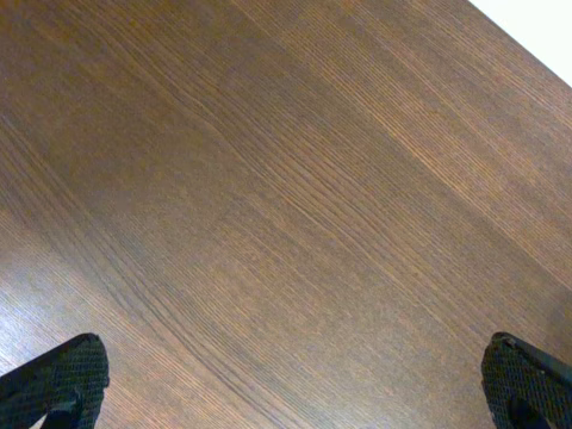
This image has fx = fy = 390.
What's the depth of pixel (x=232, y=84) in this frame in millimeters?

358 millimeters.

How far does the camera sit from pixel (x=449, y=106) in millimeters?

Somewhere near 356 millimeters.

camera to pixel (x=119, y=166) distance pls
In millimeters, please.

About 356 millimeters.

